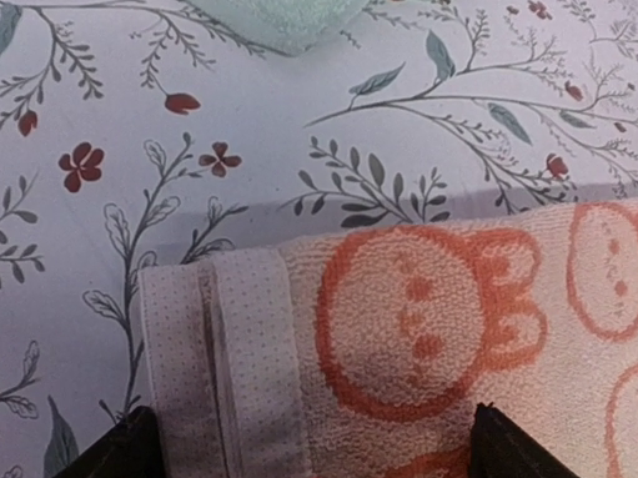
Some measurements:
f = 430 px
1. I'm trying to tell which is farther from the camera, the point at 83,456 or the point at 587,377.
The point at 587,377
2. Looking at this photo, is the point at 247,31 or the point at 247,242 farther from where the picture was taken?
The point at 247,31
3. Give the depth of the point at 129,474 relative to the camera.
76 millimeters
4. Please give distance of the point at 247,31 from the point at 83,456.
143 millimeters
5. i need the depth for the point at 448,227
110 millimeters
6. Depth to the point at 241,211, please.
123 millimeters
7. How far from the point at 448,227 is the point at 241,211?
59 millimeters
